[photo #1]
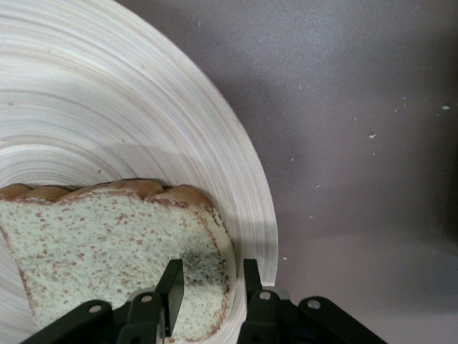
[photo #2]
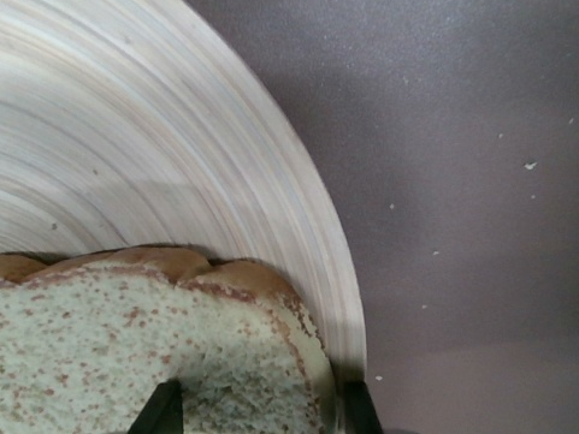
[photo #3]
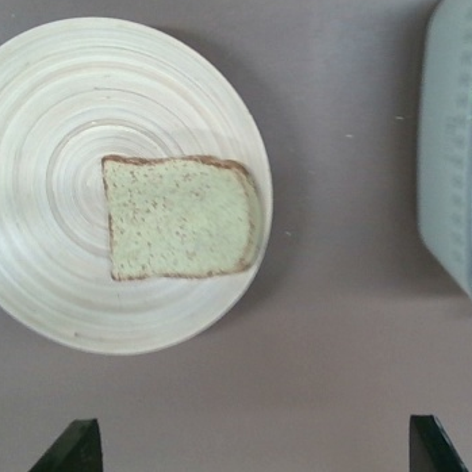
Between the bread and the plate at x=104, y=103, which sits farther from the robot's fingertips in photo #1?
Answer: plate
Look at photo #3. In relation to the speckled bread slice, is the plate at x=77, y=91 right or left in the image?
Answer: left
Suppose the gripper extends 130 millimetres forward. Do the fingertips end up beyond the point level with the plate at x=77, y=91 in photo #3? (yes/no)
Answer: No
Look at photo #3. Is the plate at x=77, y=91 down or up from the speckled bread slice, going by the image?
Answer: up
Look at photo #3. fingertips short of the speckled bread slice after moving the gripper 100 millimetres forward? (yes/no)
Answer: Yes
